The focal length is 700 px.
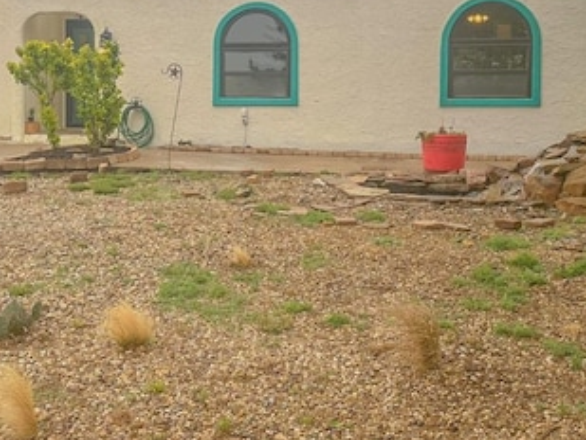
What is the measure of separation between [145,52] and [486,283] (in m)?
9.11

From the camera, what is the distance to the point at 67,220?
5942 mm

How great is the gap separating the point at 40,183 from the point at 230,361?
547 cm

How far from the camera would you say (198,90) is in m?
12.1

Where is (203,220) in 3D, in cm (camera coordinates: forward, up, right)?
(613, 0, -79)

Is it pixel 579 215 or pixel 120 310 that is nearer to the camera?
pixel 120 310

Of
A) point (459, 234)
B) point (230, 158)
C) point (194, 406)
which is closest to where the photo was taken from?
point (194, 406)

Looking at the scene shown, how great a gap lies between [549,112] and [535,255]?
6.74 meters

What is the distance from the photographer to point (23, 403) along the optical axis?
2556mm

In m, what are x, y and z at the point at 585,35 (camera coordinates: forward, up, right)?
(11.01, 2.86, 4.43)

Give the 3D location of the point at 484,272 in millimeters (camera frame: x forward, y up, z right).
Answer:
(4771, -315, 1216)

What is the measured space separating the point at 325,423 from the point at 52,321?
169 centimetres

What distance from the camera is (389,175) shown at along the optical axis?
336 inches

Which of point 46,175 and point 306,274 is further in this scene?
point 46,175

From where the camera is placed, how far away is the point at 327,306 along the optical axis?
4085 millimetres

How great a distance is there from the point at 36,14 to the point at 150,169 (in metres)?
5.47

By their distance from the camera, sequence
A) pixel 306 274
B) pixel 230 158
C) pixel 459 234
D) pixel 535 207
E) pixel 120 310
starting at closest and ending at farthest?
pixel 120 310
pixel 306 274
pixel 459 234
pixel 535 207
pixel 230 158

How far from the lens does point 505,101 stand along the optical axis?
11.4m

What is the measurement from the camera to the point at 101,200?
6.93 metres

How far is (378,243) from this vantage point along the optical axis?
555 cm

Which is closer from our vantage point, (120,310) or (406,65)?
(120,310)

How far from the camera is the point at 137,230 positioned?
18.6 ft

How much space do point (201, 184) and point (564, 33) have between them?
255 inches
